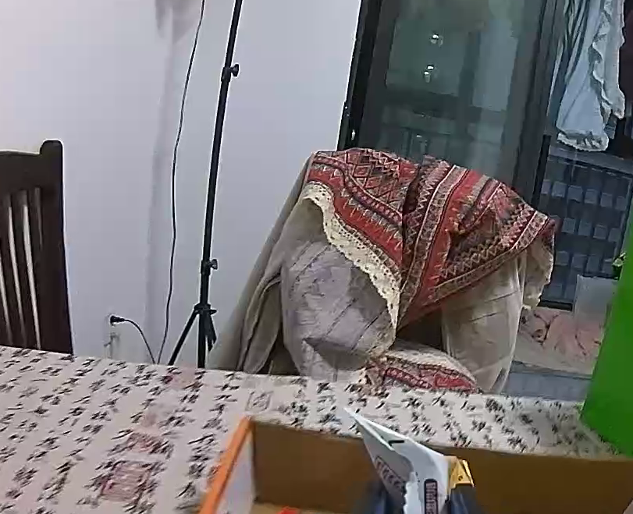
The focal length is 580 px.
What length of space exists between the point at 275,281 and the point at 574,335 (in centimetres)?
256.2

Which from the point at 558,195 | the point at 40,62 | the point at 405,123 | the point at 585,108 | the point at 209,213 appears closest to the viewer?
the point at 40,62

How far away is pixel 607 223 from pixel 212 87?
2.830m

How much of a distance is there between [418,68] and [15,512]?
74.82 inches

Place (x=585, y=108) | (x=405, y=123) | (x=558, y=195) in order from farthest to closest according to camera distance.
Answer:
1. (x=558, y=195)
2. (x=585, y=108)
3. (x=405, y=123)

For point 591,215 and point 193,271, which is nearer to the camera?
point 193,271

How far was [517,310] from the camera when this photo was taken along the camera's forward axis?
1.244 metres

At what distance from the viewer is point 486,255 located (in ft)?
3.680

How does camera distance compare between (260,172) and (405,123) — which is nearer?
(260,172)

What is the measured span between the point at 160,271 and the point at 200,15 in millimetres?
795

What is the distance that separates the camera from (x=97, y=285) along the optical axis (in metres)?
1.473

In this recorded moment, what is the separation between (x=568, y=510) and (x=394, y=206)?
82.7cm

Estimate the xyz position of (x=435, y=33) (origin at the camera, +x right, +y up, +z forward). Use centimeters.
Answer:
(38.5, 80.3, 193.4)

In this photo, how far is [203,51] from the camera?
1.647 metres

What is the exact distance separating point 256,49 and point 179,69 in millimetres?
238

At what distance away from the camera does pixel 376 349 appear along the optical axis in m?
1.060

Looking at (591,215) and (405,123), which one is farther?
(591,215)

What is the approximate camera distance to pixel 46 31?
100.5 cm

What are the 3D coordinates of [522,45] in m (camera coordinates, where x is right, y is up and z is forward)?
(0.702, 0.787, 1.920)

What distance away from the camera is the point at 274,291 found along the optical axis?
1.207 m

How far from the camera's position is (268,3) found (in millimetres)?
1681

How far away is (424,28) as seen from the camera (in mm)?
1931

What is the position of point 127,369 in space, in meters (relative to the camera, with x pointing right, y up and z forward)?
(-0.220, -0.121, 0.639)
